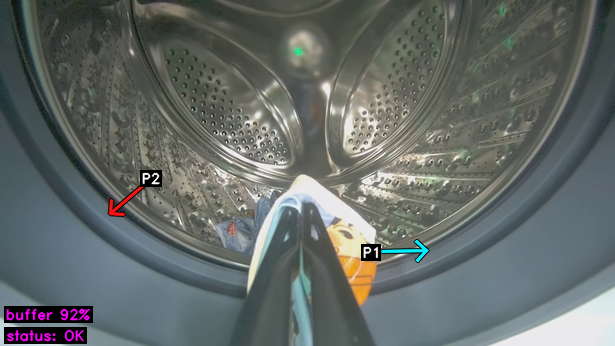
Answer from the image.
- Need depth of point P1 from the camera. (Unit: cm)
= 21
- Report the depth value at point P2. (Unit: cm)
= 18
